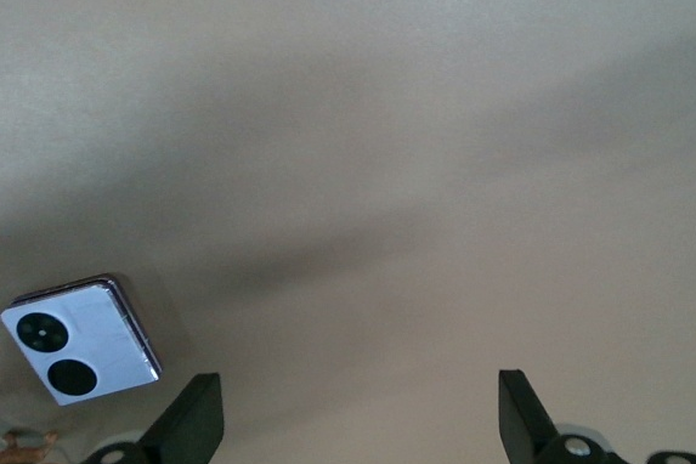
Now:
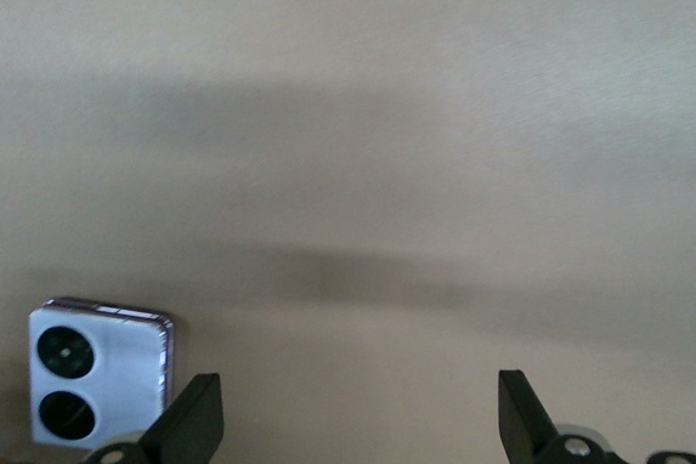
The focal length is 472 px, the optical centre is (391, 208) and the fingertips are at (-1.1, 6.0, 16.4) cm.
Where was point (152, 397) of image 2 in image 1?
[126, 338]
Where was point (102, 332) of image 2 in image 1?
[61, 306]
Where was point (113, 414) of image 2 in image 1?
[105, 363]
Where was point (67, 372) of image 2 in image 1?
[52, 346]
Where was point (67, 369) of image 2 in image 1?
[51, 344]
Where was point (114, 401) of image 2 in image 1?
[100, 352]
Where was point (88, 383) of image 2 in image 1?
[72, 348]
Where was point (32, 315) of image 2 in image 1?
[3, 315]
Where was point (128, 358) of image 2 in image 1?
[92, 317]
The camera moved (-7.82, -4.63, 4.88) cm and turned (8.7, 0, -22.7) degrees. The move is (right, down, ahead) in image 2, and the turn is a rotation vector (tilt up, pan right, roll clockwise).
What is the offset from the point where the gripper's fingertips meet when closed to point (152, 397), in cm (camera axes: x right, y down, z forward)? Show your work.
Same point in image 1: (126, 338)
Lens distortion: small
Corrected for the turn = (126, 338) rotated by (-8.7, 0, 22.7) degrees = (71, 297)
Shift in y = 297 - 397 = -100 px
Pixels from centre = 297 - 208 = 89 px
Depth = (focal length * move down - pixels from centre * move ahead) / shift = (472 * (-4.63) - 89 * 4.88) / (-100) = (-2185.36 - 434.32) / (-100) = -2619.68 / (-100) = 26.2 cm
Right of the camera ~ -13.4 cm
Down from the camera ~ 10.6 cm
From the fingertips = (right, down, depth) - fingertips = (-13.4, 10.6, 26.2) - (-1.1, 6.0, 16.4) = (-12.3, 4.6, 9.8) cm
Between the fingers? no
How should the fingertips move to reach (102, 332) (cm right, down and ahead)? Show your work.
Same point in image 1: (61, 306)
Lens distortion: small
Corrected for the turn = (61, 306) rotated by (-8.7, 0, 22.7) degrees = (27, 241)
Shift in y = 241 - 332 = -91 px
Pixels from centre = 241 - 208 = 33 px
Depth = (focal length * move down - pixels from centre * move ahead) / shift = (472 * (-4.63) - 33 * 4.88) / (-91) = (-2185.36 - 161.04) / (-91) = -2346.4 / (-91) = 25.8 cm
Right of the camera ~ -16.0 cm
Down from the camera ~ 6.9 cm
From the fingertips = (right, down, depth) - fingertips = (-16.0, 6.9, 25.8) - (-1.1, 6.0, 16.4) = (-14.9, 0.9, 9.4) cm
Between the fingers? no
